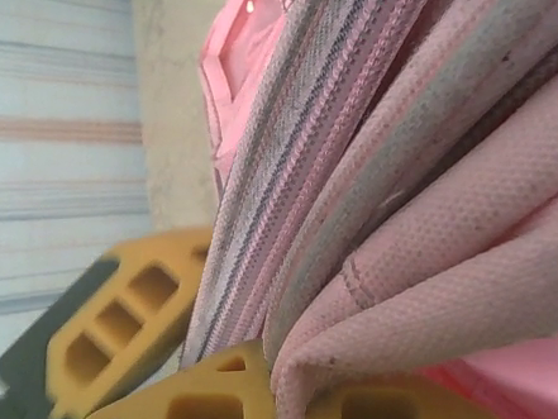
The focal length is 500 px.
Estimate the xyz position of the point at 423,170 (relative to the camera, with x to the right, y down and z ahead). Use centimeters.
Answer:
(1.9, -0.5, 6.6)

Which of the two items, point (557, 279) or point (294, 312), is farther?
point (294, 312)

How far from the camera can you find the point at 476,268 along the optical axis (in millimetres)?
57

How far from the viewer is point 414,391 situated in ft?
0.238

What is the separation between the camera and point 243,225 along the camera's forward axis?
0.266 feet

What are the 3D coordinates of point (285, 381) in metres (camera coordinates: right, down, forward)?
(0.001, 0.023, 0.067)

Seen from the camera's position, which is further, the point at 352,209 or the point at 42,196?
the point at 42,196

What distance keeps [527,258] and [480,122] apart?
0.74 inches

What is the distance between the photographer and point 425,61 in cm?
6.0

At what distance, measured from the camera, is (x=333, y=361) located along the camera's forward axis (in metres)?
0.065

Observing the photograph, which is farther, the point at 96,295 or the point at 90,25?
the point at 90,25

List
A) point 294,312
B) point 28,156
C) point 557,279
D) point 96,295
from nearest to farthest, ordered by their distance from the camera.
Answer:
point 557,279
point 294,312
point 96,295
point 28,156

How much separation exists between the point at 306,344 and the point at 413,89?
36 millimetres

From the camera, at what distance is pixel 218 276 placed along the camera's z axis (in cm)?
8.9

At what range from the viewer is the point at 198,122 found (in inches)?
21.69

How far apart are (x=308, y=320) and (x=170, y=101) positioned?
0.573m

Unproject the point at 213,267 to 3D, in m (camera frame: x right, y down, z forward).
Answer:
(-0.012, 0.010, 0.090)

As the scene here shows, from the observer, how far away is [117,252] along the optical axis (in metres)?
0.130

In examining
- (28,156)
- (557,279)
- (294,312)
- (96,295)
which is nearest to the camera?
(557,279)

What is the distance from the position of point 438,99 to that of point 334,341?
3.3 centimetres

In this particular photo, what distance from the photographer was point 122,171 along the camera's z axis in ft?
2.310

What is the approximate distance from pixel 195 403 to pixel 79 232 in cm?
64.2

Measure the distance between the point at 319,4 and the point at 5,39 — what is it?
27.55 inches
